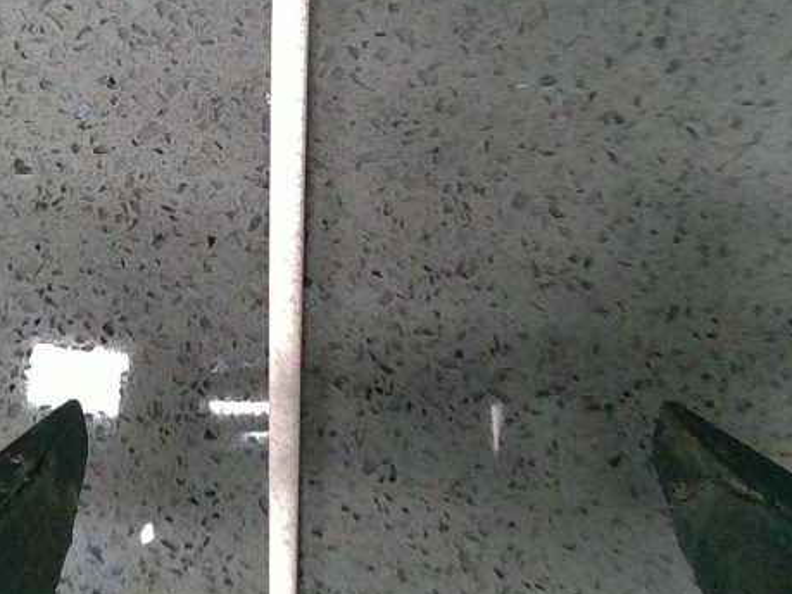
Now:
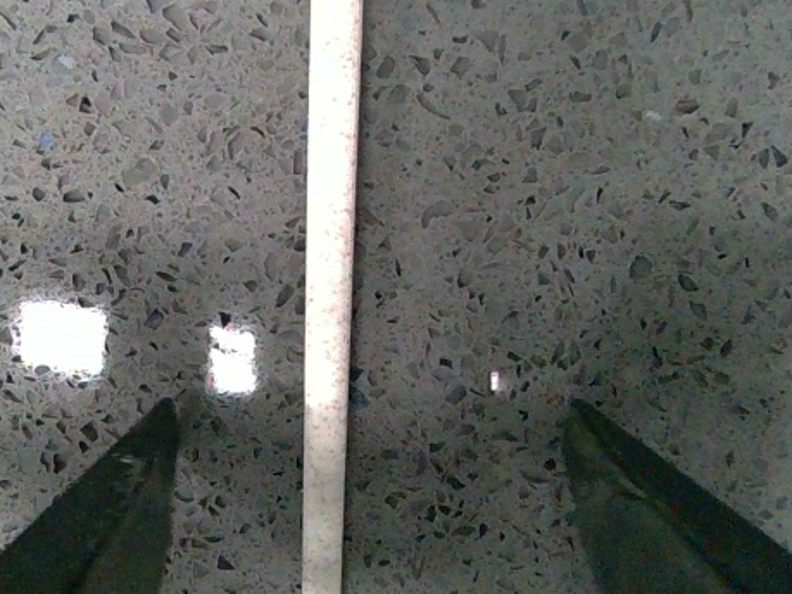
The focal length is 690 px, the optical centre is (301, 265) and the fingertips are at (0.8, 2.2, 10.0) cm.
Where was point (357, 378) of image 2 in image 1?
[310, 285]
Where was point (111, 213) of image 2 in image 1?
[128, 161]
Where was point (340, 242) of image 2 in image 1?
[294, 177]
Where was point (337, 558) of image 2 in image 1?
[296, 433]
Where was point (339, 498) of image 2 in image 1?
[296, 377]
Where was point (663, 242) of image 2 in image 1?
[535, 181]
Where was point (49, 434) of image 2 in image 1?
[77, 331]
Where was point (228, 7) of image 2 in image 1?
[215, 13]
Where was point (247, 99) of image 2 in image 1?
[228, 78]
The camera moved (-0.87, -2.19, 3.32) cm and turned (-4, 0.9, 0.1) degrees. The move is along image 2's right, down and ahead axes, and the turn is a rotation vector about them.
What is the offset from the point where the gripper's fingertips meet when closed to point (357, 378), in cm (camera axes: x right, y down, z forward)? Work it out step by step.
Match in image 1: (310, 285)
Lens distortion: small
Corrected for the turn = (310, 285) rotated by (4, -0.9, -0.1) degrees = (299, 237)
Parallax in y = 237 − 378 = -141 px
Pixels from centre = 237 − 265 = -28 px
Depth = (focal length × move down − pixels from centre × move ahead) / parallax = (690 × (-2.19) − (-28) × 3.32) / (-141) = (-1511.1 − (-92.96)) / (-141) = -1418.14 / (-141) = 10.1 cm
Right of the camera = (x − centre x) × depth / focal length = (357 − 301) × 10.1 / 690 = 0.8 cm
Down from the camera = (y − centre y) × depth / focal length = (378 − 265) × 10.1 / 690 = 1.7 cm
Offset = (right, down, depth) − fingertips = (0.8, 1.7, 10.1) − (0.8, 2.2, 10.0) = (0.0, -0.5, 0.1) cm
Is that point where the fingertips would close? yes
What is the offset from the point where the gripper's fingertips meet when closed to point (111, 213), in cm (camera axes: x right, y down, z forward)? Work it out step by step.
Match in image 1: (128, 161)
Lens distortion: small
Corrected for the turn = (128, 161) rotated by (4, -0.9, -0.1) degrees = (114, 111)
Parallax in y = 111 − 213 = -102 px
Pixels from centre = 111 − 265 = -154 px
Depth = (focal length × move down − pixels from centre × move ahead) / parallax = (690 × (-2.19) − (-154) × 3.32) / (-102) = (-1511.1 − (-511.28)) / (-102) = -999.82 / (-102) = 9.8 cm
Right of the camera = (x − centre x) × depth / focal length = (111 − 301) × 9.8 / 690 = -2.7 cm
Down from the camera = (y − centre y) × depth / focal length = (213 − 265) × 9.8 / 690 = -0.7 cm
Offset = (right, down, depth) − fingertips = (-2.7, -0.7, 9.8) − (0.8, 2.2, 10.0) = (-3.5, -2.9, -0.2) cm
Is that point where the fingertips would close? no
